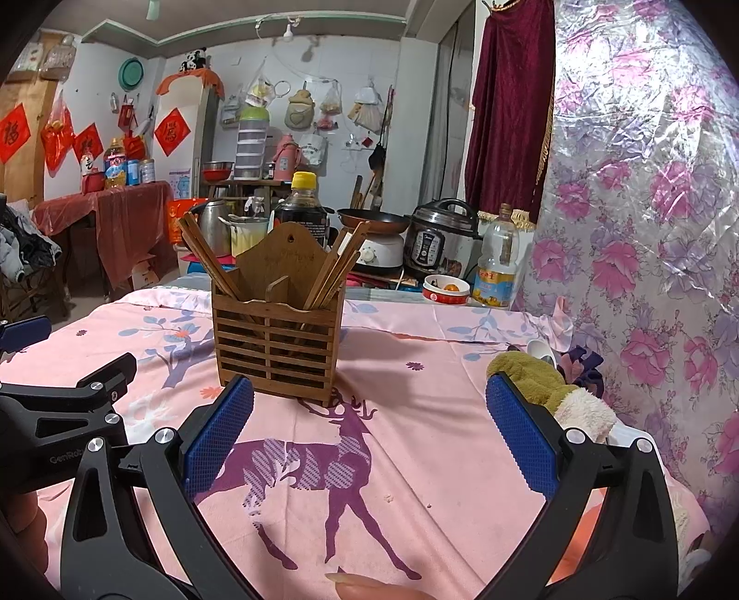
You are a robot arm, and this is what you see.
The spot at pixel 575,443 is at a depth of 2 inches.
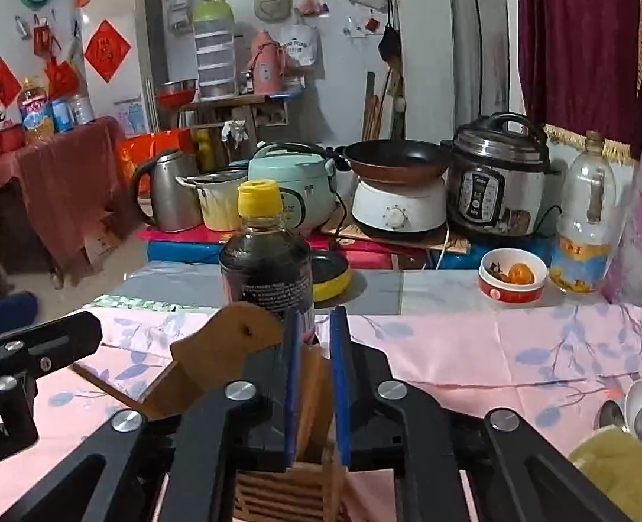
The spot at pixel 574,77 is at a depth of 23 inches.
